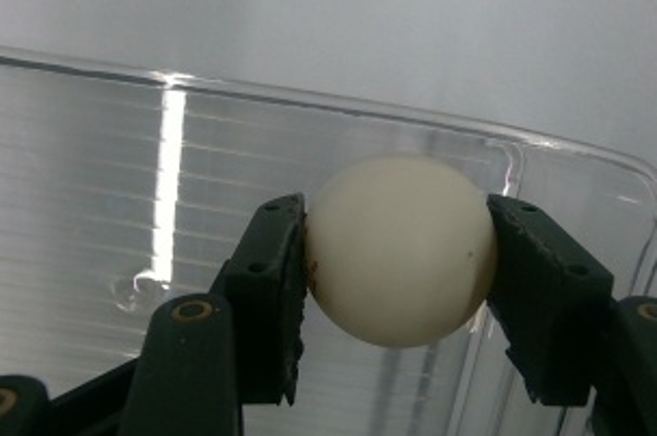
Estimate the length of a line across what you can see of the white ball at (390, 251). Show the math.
Real size ≈ 3.5 cm
Endpoints: (305, 251), (495, 251)
Apparent size = 495 − 305 = 190 px
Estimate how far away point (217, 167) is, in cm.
16.8
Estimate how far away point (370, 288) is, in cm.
7.7
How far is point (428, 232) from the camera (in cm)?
7.8
